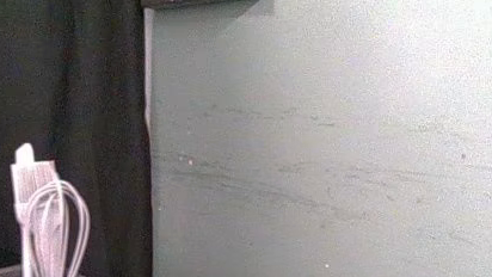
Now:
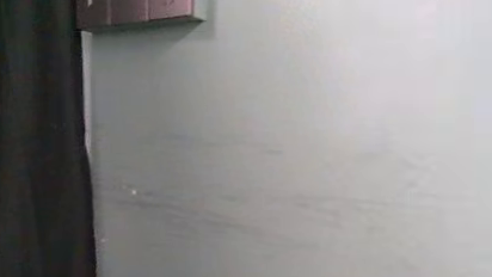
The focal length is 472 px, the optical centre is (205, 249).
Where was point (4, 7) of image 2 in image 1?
out of view
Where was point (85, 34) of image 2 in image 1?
[148, 11]
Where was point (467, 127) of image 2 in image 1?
out of view
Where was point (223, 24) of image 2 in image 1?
[283, 0]
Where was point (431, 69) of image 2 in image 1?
[489, 43]
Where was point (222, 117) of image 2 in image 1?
[278, 91]
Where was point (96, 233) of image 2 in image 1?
[152, 201]
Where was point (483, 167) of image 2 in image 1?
out of view
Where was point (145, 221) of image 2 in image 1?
[200, 190]
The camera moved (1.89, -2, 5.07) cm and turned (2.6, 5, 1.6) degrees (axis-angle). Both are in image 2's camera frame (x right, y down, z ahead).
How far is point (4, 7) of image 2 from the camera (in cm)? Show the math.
Same point in image 1: out of view, so can't triangulate
Depth: about 79.2 cm
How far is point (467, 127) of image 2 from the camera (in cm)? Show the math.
Same point in image 1: out of view, so can't triangulate
Depth: about 56.7 cm
